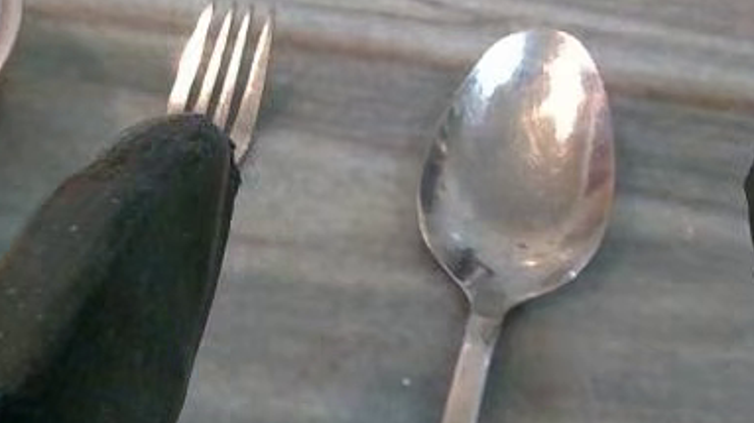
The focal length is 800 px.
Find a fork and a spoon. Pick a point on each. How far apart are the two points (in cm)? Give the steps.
Fork: at (215, 91), depth ≈ 19.1 cm
Spoon: at (518, 183), depth ≈ 16.4 cm
Difference in the image plane ≈ 7.2 cm
Depth difference = 19.1 - 16.4 = 2.7 cm
Distance = sqrt(difference in the image plane^2 + depth difference^2) = sqrt(7.2^2 + 2.7^2) = 7.7 cm
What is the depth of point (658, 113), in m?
0.19
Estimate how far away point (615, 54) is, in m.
0.21
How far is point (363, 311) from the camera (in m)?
0.15
